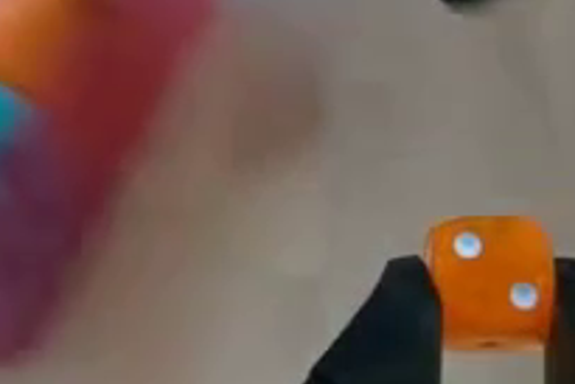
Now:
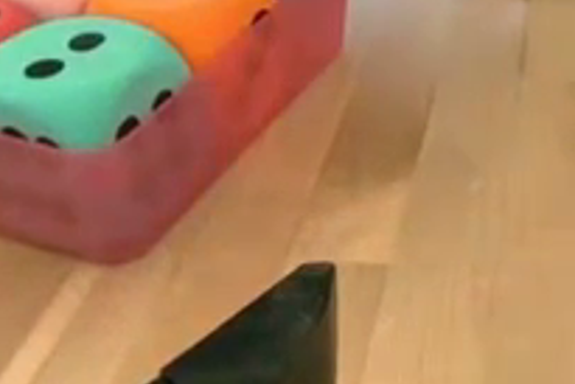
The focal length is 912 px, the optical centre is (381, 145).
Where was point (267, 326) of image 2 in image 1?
on the gripper
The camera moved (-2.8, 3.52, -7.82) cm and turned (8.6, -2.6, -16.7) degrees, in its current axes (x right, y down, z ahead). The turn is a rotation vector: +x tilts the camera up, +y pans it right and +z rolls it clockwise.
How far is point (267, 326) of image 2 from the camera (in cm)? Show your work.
Match in image 1: it moves with the camera, so can't triangulate
Depth by eye ~ 8.6 cm
